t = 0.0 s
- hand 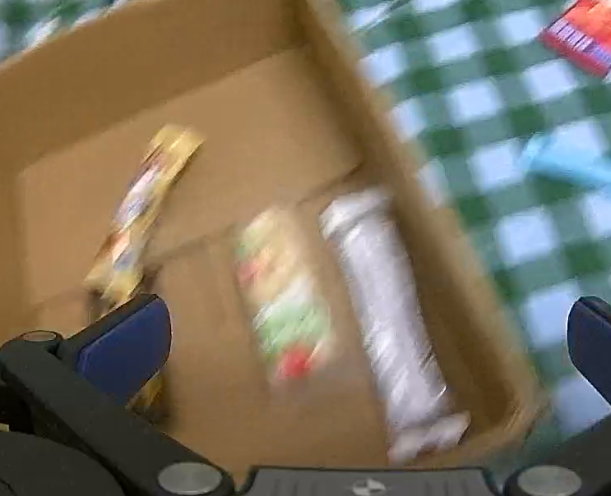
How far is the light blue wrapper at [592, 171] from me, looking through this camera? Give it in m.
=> 0.386 m
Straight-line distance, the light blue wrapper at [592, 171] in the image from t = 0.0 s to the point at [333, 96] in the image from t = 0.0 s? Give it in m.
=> 0.193 m
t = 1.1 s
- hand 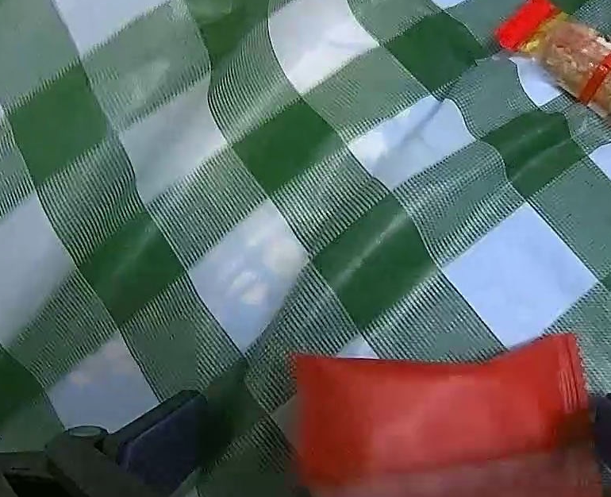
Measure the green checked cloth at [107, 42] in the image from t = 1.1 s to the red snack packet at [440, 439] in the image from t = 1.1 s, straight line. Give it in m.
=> 0.140 m
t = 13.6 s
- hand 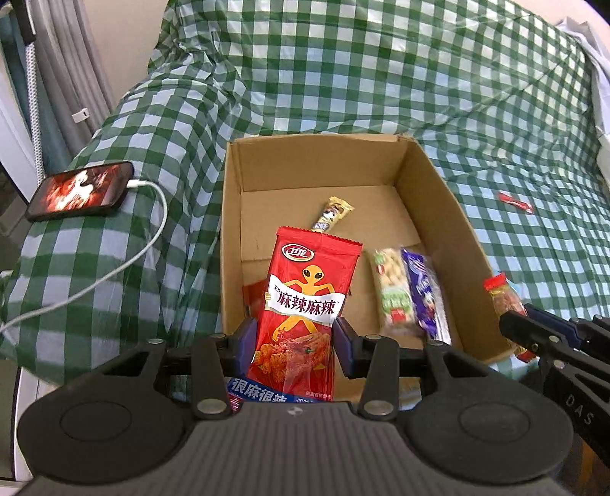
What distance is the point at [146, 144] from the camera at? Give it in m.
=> 0.339 m
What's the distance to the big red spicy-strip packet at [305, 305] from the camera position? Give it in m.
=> 0.168 m
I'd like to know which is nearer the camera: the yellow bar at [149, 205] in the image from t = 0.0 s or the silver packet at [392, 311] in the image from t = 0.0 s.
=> the silver packet
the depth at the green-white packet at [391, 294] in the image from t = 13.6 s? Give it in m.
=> 0.325 m
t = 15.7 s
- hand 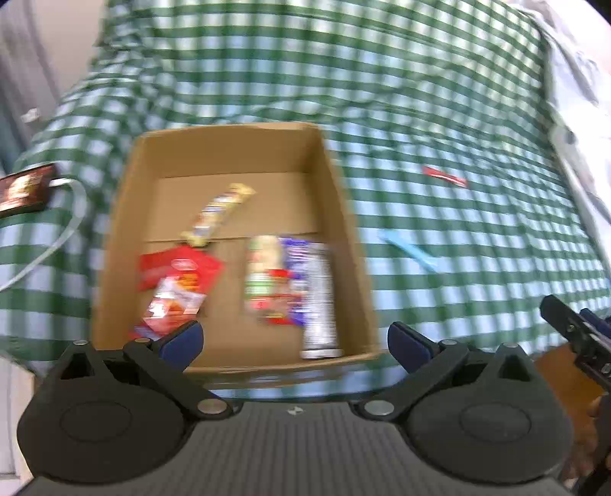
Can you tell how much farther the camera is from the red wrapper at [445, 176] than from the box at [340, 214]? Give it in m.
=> 0.201 m
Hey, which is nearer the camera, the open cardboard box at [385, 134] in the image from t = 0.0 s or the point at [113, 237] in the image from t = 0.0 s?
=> the open cardboard box at [385, 134] in the image from t = 0.0 s
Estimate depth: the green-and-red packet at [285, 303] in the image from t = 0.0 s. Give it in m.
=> 0.351 m
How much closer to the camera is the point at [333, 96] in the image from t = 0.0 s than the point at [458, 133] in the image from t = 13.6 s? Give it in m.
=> 0.126 m
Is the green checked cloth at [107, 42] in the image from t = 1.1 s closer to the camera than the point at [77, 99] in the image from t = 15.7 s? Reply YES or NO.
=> YES
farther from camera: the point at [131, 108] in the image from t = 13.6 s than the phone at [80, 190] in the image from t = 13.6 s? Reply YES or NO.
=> YES
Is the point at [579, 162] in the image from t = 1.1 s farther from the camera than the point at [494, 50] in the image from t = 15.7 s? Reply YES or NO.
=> NO
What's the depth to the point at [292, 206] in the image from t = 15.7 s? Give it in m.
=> 0.448 m
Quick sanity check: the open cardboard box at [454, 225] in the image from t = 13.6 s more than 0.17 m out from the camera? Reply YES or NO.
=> YES
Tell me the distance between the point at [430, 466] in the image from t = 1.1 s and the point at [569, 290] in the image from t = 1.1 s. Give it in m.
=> 0.062 m
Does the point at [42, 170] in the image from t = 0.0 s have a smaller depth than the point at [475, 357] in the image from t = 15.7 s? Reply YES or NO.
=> NO
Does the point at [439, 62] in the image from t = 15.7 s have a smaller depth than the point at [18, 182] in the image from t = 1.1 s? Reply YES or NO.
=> NO
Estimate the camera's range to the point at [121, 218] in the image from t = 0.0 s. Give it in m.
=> 0.399 m
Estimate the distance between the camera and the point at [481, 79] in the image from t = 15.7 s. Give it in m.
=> 0.554 m
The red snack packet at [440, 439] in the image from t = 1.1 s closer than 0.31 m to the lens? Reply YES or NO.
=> YES
